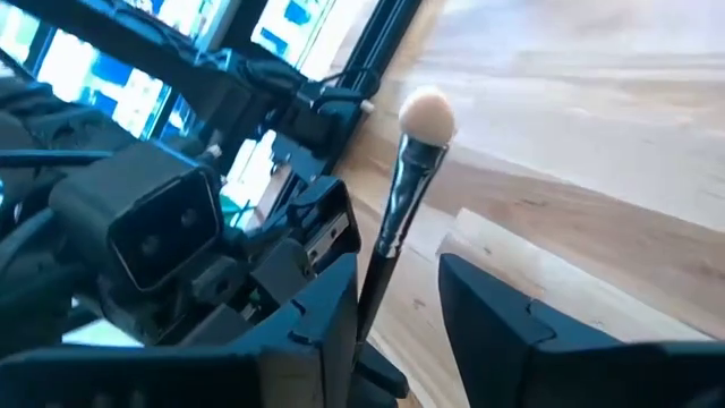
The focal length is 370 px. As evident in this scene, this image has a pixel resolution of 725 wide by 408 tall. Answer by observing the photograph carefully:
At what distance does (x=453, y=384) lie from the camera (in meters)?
0.237

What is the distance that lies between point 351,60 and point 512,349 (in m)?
0.479

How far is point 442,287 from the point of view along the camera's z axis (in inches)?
4.10

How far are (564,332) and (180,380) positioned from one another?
59mm

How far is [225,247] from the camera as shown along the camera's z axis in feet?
0.541

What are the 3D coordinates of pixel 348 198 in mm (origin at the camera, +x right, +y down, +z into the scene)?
(-12, -3, 215)

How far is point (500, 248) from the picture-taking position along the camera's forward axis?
0.246m

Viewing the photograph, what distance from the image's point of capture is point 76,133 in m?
0.211

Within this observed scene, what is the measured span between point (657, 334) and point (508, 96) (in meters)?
0.189

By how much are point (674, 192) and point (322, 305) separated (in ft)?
0.650

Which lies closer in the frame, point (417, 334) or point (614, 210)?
point (614, 210)

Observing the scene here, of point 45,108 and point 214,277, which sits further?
point 45,108

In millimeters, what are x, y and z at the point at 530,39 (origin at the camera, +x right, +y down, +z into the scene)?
(128, -131, 289)

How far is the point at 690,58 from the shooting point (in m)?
0.198

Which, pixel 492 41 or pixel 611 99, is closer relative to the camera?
pixel 611 99

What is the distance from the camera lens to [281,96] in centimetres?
41.1

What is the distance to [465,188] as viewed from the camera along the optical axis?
28.8cm
